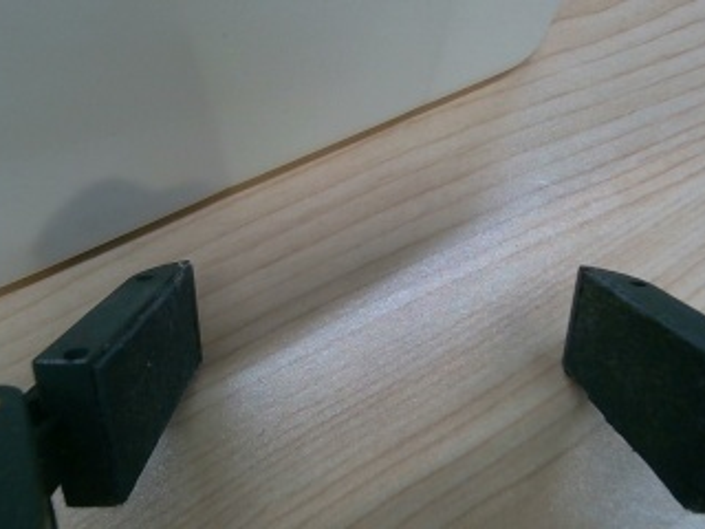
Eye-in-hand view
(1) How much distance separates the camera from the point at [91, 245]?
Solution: The depth is 10.6cm.
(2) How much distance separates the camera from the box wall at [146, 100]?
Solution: The depth is 8.2cm.
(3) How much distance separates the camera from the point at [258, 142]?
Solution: The depth is 10.8cm.
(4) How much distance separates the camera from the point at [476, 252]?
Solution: The depth is 11.5cm.
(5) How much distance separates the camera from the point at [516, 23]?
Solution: The depth is 12.4cm.
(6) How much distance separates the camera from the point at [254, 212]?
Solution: The depth is 11.8cm.
